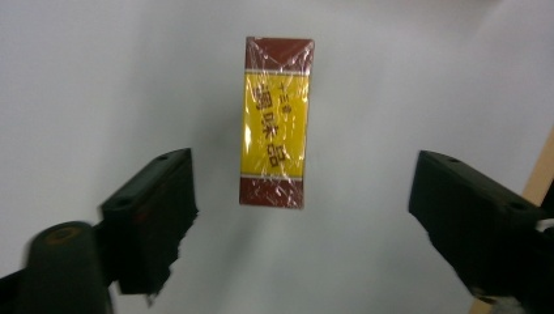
Estimate depth: the wrapped box. (in inches) Tell me briefly.
=> The z-distance from the camera to the wrapped box is 3.8 inches.
Could you tell me how long the wrapped box is in the real world, in inches? Tell me briefly.
=> At full length, the wrapped box measures close to 2.3 inches.
Is the breadth of the wrapped box smaller than 0.4 inches?
=> no
